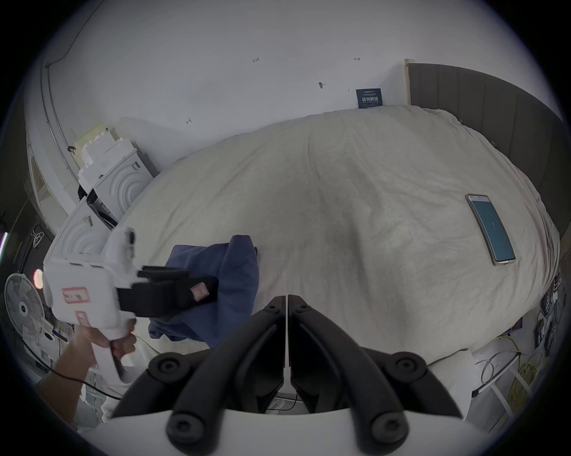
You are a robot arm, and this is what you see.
Compared with the spot at pixel x=283, y=270, is the spot at pixel x=337, y=278 farther from the camera?
No.
What distance is the spot at pixel x=231, y=190 from the camera at? Give it in centimeters. Round it. Use a full sentence.
From the look of it, the spot at pixel x=231, y=190 is 45 centimetres from the camera.
Need the farther of the spot at pixel x=213, y=194 and the spot at pixel x=151, y=148 from the camera. Use a full sentence.
As for the spot at pixel x=213, y=194 and the spot at pixel x=151, y=148, the farther away is the spot at pixel x=151, y=148.
the depth at the spot at pixel x=321, y=301? Give it in centimeters. Round it. Use a full sentence.
The spot at pixel x=321, y=301 appears at a camera distance of 20 centimetres.
Estimate the camera's range to the spot at pixel x=159, y=153. Give it in centimeters. Round it. Use a full sentence.
The spot at pixel x=159, y=153 is at a depth of 119 centimetres.
What is the true 3D distance from the spot at pixel x=159, y=153 to the spot at pixel x=213, y=194? Give it in centimeters. Round it. Use a full sentence.
The vector from the spot at pixel x=159, y=153 to the spot at pixel x=213, y=194 has a length of 133 centimetres.
